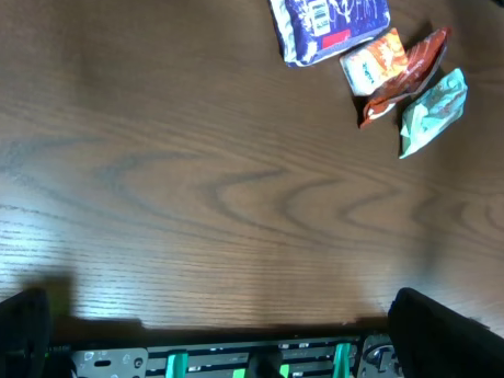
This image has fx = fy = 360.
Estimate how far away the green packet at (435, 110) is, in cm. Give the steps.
True span ≈ 11.6 cm
Edges: (402, 138), (466, 85)
Span in the image = √((466 − 402)² + (138 − 85)²) = 83 px
Distance = focal length × true span / span in the image = 360 × 11.6 / 83 = 50.3 cm
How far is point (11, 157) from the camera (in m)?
0.316
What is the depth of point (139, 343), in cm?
38.5
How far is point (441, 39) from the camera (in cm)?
46.1
